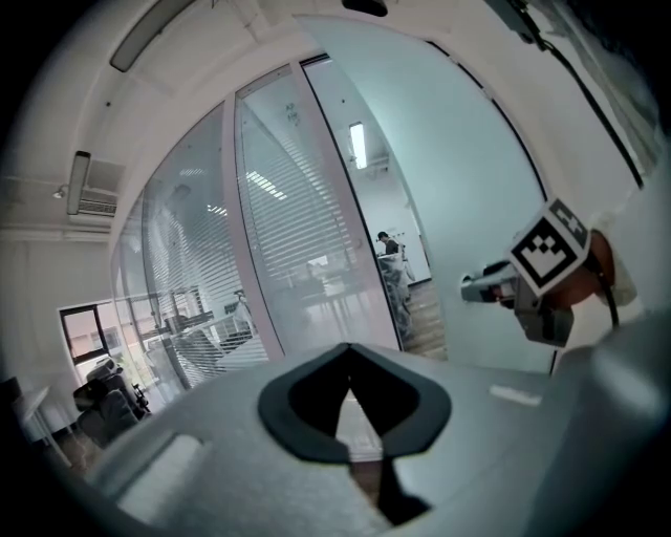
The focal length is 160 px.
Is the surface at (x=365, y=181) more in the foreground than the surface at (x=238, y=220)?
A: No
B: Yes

A

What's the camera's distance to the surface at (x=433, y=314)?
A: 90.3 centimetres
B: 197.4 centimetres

B

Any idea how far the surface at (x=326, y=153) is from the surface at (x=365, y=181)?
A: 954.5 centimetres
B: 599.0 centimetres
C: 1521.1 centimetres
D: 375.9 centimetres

D

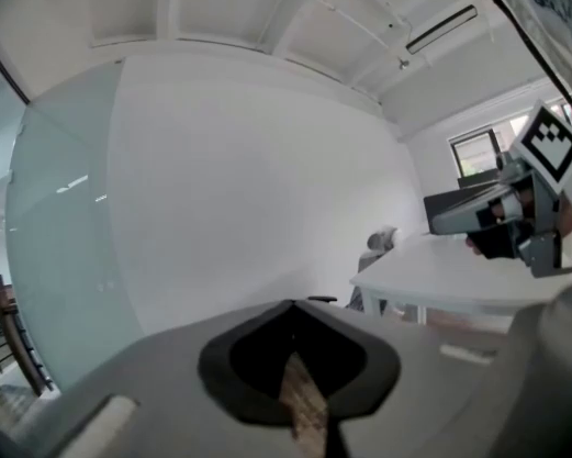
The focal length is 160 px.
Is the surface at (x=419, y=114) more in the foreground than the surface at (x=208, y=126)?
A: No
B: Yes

A

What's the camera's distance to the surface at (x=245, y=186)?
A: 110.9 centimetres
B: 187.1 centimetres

A

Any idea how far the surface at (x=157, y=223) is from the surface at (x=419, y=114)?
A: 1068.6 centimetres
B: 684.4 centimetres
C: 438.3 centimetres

C

